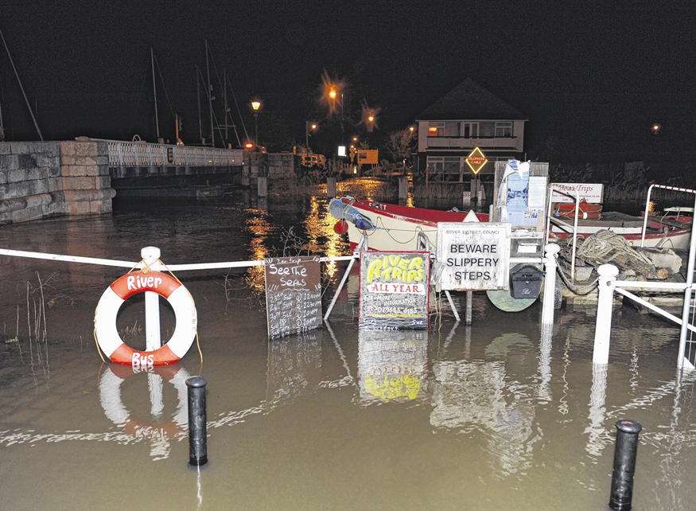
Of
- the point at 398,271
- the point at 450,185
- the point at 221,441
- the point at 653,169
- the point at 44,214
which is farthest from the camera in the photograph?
the point at 653,169

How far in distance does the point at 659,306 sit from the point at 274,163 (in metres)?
39.6

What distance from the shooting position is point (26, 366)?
6.97m

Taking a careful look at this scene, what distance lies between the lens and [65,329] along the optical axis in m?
8.44

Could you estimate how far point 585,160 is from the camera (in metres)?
65.1

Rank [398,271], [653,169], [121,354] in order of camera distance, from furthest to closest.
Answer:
[653,169] → [398,271] → [121,354]

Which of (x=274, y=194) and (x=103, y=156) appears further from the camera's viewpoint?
(x=274, y=194)

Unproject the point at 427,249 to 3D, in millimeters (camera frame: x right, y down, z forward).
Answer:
(1164, -87, 8688)

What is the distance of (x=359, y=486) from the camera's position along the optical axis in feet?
14.7

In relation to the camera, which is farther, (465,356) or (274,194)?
(274,194)

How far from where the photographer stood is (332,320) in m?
9.12

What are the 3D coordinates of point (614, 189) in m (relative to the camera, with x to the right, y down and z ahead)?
(16.45, -4.10, 36.66)

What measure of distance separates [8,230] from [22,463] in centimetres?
1570

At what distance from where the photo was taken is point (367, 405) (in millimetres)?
5969

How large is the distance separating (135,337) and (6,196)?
13.6m

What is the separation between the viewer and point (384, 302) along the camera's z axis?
838 cm

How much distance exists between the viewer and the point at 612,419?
5.66 metres

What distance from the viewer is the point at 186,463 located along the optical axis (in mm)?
4793

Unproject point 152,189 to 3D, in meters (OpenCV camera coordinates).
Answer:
(-12.18, -4.08, 36.97)

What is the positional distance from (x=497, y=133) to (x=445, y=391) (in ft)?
168

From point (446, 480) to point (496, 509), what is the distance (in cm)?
47

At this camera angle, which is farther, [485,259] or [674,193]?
[674,193]

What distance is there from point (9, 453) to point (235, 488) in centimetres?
201
